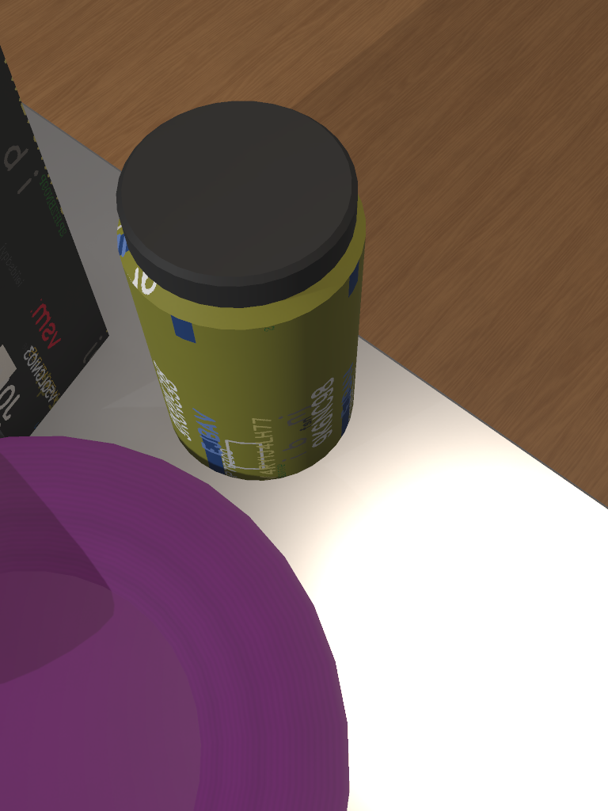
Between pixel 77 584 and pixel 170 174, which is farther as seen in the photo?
pixel 77 584

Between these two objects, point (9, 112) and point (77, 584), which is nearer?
point (9, 112)

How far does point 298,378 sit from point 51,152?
24.6 cm

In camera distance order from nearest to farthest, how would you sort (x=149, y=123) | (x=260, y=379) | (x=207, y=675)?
(x=260, y=379) < (x=207, y=675) < (x=149, y=123)

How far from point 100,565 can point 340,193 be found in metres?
0.181

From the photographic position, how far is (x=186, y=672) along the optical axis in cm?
34.3

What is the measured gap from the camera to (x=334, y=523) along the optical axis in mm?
375

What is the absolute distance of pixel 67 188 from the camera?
465 millimetres

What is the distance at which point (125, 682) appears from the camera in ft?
1.120

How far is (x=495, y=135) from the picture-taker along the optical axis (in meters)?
1.422

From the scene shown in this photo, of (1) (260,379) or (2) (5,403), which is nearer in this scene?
(1) (260,379)

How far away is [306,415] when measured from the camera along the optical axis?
13.33 inches

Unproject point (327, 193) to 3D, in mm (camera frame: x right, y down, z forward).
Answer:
(7, -65, 276)

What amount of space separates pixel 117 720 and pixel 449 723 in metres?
0.124

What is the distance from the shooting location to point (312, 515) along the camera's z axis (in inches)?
14.84

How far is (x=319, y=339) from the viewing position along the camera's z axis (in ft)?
0.978

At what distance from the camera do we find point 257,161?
11.13 inches

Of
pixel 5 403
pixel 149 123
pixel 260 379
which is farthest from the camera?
pixel 149 123

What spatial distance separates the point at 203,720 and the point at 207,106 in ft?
0.718

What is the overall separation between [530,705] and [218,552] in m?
0.132

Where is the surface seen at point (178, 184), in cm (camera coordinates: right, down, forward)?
(-3.9, -6.9, 27.9)

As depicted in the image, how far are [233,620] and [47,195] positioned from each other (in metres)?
0.174

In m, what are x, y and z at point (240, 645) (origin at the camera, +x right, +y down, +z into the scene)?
(-0.024, 0.091, 0.340)
